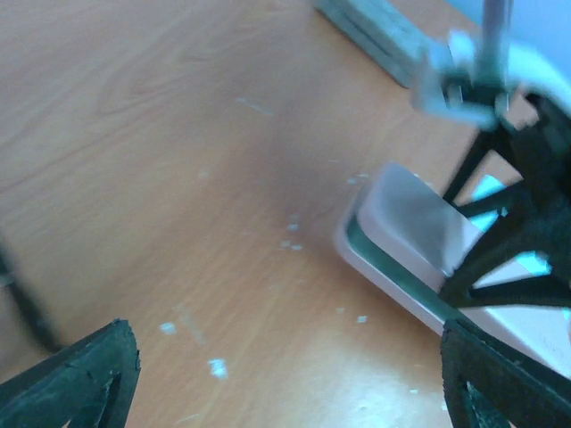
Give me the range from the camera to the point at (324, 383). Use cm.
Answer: About 22.4 cm.
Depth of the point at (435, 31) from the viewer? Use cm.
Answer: About 52.6 cm.
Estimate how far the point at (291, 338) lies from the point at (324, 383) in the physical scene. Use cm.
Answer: About 3.5 cm.
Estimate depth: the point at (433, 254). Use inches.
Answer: About 7.9 in.
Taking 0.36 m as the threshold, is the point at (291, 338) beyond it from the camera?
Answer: No.
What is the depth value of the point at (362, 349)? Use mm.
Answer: About 244 mm.
